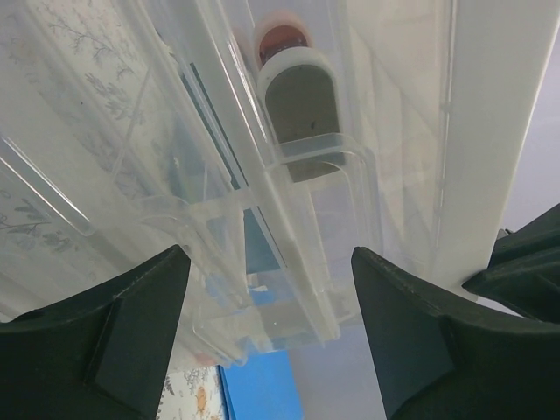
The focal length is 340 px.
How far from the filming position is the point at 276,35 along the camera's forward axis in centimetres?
11.3

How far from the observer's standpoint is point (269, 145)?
0.115 metres

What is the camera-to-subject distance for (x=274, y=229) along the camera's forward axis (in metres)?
0.140

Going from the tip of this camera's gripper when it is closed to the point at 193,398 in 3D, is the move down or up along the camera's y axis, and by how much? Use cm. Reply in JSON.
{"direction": "down", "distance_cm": 14.7}

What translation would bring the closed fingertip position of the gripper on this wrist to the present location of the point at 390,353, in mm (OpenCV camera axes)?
(37, 24, -47)

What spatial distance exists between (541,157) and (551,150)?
0.021 meters

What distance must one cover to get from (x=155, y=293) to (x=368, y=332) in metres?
0.077

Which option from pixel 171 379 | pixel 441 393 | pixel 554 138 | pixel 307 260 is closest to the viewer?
pixel 441 393

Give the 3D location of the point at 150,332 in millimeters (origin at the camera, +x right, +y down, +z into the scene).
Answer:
(-37, 37, 105)

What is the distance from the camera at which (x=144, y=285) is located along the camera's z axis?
3.93 inches

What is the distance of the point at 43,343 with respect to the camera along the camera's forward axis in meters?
0.056

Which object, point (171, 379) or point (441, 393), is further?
point (171, 379)

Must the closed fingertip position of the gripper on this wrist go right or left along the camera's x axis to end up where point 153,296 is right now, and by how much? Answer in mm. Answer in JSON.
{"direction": "left", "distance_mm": 36}

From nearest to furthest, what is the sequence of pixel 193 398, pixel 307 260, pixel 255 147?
pixel 255 147
pixel 307 260
pixel 193 398

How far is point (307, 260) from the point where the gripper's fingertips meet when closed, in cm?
2.1

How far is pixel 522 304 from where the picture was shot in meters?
0.189

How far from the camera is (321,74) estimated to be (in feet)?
0.364

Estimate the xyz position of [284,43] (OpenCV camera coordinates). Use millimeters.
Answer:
(4, -56, 113)

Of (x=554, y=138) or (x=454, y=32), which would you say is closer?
(x=454, y=32)

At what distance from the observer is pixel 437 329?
2.91 inches

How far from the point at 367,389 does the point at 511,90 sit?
0.686m

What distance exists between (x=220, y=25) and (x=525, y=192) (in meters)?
0.719

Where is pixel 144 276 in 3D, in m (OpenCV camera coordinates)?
(-0.039, 0.019, 0.104)

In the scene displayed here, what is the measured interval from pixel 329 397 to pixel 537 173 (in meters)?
0.576

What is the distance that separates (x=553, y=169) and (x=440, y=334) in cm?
73.0

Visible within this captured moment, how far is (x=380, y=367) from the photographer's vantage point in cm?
11.2

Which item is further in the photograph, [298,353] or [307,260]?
[298,353]
